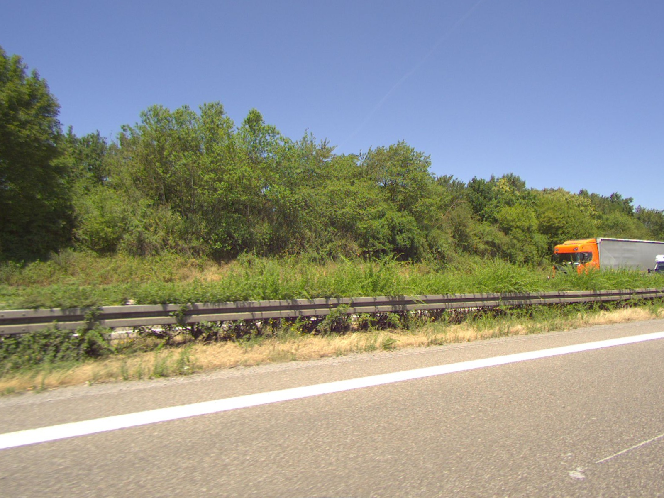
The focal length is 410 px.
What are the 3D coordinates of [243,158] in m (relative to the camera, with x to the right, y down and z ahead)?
(-6.23, -6.12, 28.90)

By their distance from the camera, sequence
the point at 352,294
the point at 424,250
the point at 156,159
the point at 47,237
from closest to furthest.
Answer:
the point at 352,294 → the point at 47,237 → the point at 156,159 → the point at 424,250

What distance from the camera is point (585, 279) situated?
475 inches

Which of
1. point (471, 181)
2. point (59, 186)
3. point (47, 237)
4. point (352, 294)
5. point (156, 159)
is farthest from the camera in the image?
point (471, 181)

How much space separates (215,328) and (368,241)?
2957 centimetres

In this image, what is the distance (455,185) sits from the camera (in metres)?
56.3

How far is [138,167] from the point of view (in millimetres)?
32518

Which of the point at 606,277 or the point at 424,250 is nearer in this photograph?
the point at 606,277

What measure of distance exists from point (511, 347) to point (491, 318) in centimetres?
225

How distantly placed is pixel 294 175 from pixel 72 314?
27292 mm

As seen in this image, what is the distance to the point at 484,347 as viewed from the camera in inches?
266

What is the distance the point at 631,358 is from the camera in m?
6.17

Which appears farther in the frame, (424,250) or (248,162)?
(424,250)

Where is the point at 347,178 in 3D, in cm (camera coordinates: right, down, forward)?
(152, -641, 3861)

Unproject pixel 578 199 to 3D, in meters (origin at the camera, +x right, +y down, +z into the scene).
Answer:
(43.58, -8.37, 72.59)

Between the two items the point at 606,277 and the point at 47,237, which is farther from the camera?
the point at 47,237

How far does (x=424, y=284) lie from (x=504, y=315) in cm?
227

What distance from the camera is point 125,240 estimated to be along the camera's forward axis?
27406mm

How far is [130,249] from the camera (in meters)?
27.2

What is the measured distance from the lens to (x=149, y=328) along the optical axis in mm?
6351

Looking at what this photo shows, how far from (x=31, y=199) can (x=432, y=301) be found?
83.2 ft

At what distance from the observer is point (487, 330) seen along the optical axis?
8418 millimetres

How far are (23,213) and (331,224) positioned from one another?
21.4 metres
